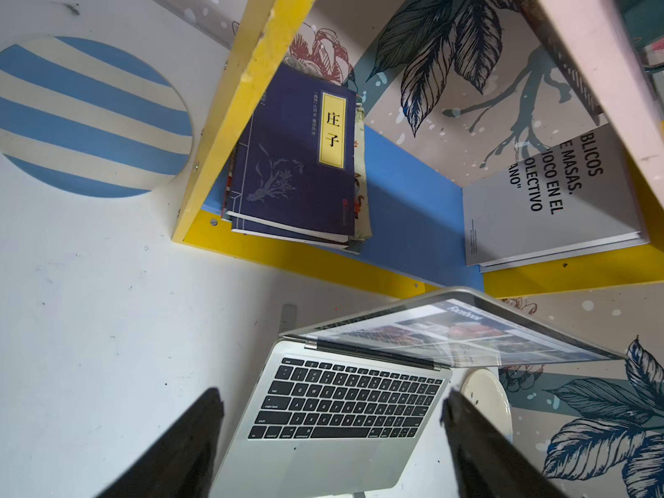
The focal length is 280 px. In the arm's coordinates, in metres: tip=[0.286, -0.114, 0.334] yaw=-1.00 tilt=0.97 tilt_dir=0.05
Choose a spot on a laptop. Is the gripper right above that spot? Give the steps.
Laptop: pixel (355, 376)
Spot straight below the gripper: (181, 361)
Gap right in the image ~ 0.181 m
Gap up in the image ~ -0.018 m
Image right, in the arm's axes = (cos(yaw), sin(yaw)) = (cos(-1.00), sin(-1.00)) = (0.540, -0.841)
Image up, in the arm's axes = (-sin(yaw), cos(yaw)) = (0.841, 0.540)
Move = gap right * image right + gap up * image up = 0.181 * (0.540, -0.841) + (-0.018) * (0.841, 0.540) = (0.083, -0.162) m
New position = tip + move = (0.286, -0.114) + (0.083, -0.162) = (0.369, -0.276) m
Length of the move = sqrt(0.083**2 + (-0.162)**2) = 0.182 m
Lined up (within 0.02 m)? 0.182 >= 0.02, so no
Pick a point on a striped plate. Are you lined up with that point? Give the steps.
Striped plate: pixel (84, 116)
Spot straight below the gripper: (181, 361)
Gap right in the image ~ -0.151 m
Gap up in the image ~ 0.267 m
Image right, in the arm's axes = (cos(yaw), sin(yaw)) = (cos(-1.00), sin(-1.00)) = (0.540, -0.841)
Image up, in the arm's axes = (-sin(yaw), cos(yaw)) = (0.841, 0.540)
Move = gap right * image right + gap up * image up = -0.151 * (0.540, -0.841) + 0.267 * (0.841, 0.540) = (0.143, 0.271) m
New position = tip + move = (0.286, -0.114) + (0.143, 0.271) = (0.429, 0.157) m
Length of the move = sqrt(0.143**2 + 0.271**2) = 0.306 m
Lined up (within 0.02 m)? 0.306 >= 0.02, so no
